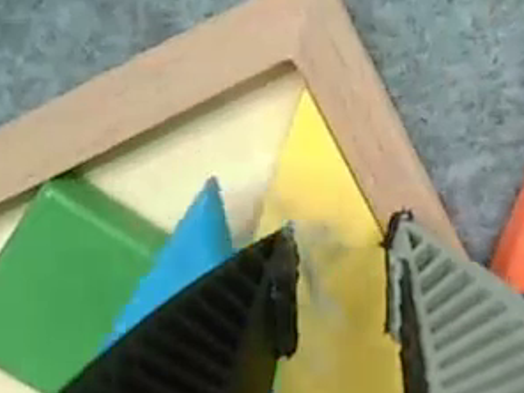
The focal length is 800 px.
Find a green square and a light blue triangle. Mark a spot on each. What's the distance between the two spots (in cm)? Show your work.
Green square: at (53, 280), depth ≈ 13.1 cm
Light blue triangle: at (192, 257), depth ≈ 12.5 cm
Difference in the image plane ≈ 2.4 cm
Depth difference = 13.1 - 12.5 = 0.6 cm
Total distance = √(difference in the image plane² + depth difference²) = √(2.4² + 0.6²) = 2.5 cm
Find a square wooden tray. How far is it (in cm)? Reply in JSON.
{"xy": [126, 89], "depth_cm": 12.1}
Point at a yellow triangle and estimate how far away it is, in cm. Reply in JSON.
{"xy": [337, 392], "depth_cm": 13.7}
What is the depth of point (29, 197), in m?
0.13
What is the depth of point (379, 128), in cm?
12.3
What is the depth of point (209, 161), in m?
0.13
